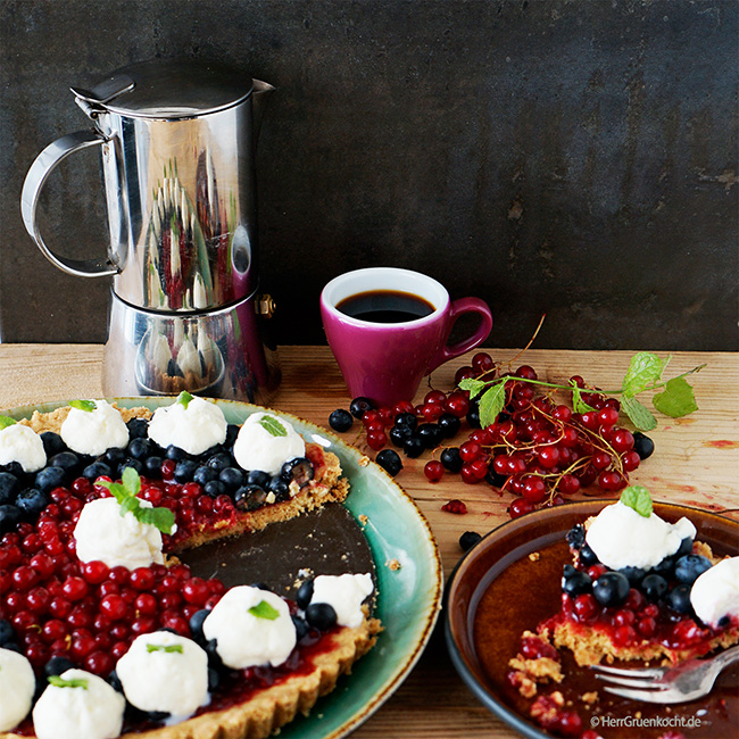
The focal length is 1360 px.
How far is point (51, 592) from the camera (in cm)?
60.4
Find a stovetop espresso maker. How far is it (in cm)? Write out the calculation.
Pixel: (175, 227)
Endpoints: (155, 60), (196, 391)
Size in pixels = √((196 - 155)² + (391 - 60)²) = 334 px
Physical size ≈ 17.2 cm
Depth = focal length · physical size / size in pixels = 1360 · 17.2 / 334 = 70.0 cm
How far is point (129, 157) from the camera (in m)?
0.675
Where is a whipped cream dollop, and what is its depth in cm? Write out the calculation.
Pixel: (634, 537)
Endpoints: (586, 537), (694, 537)
Size in pixels = 694 - 586 = 108 px
Physical size ≈ 4.9 cm
Depth = focal length · physical size / size in pixels = 1360 · 4.9 / 108 = 61.7 cm
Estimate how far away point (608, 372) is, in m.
0.803
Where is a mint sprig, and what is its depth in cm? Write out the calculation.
Pixel: (630, 388)
Endpoints: (462, 388), (691, 390)
Size in pixels = √((691 - 462)² + (390 - 388)²) = 229 px
Physical size ≈ 12.5 cm
Depth = focal length · physical size / size in pixels = 1360 · 12.5 / 229 = 74.2 cm
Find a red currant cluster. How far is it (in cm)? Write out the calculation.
Pixel: (512, 441)
Endpoints: (330, 418), (650, 453)
Size in pixels = √((650 - 330)² + (453 - 418)²) = 322 px
Physical size ≈ 17.0 cm
Depth = focal length · physical size / size in pixels = 1360 · 17.0 / 322 = 71.8 cm
